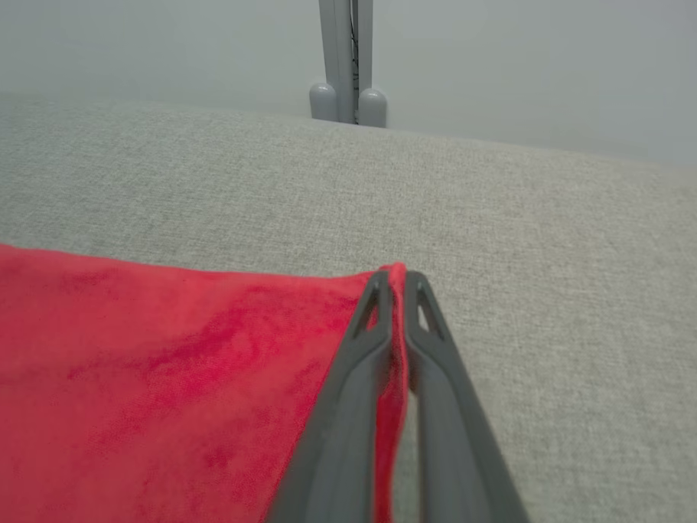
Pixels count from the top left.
pixel [65, 487]-to-pixel [581, 307] depth gap (cm)	3.3
camera-to-pixel [505, 76] distance (cm)	43.9
range to pixel [547, 163] (cm)	22.7
estimated depth of pixel [424, 199] (cm)	19.7
3D distance between pixel [471, 265] and pixel [547, 163] (cm)	11.6
farther item, pixel [471, 265] vs pixel [444, 59]	pixel [444, 59]
pixel [424, 199] → pixel [581, 307] length (cm)	9.4
pixel [444, 59] distance from pixel [505, 76] (cm)	7.9
